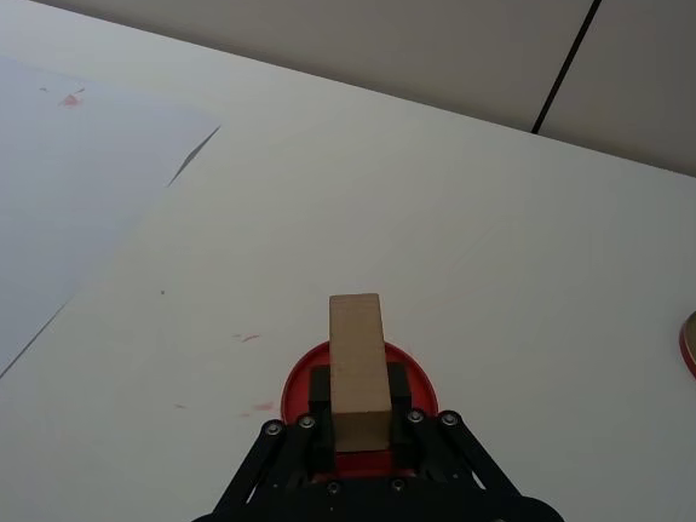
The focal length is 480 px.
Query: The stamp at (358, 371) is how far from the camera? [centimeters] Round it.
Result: 16
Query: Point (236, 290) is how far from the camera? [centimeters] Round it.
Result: 24
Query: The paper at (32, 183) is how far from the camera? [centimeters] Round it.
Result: 26
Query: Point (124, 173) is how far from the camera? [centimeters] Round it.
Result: 27
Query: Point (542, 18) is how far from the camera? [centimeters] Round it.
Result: 30
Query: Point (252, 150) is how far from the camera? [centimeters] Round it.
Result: 30
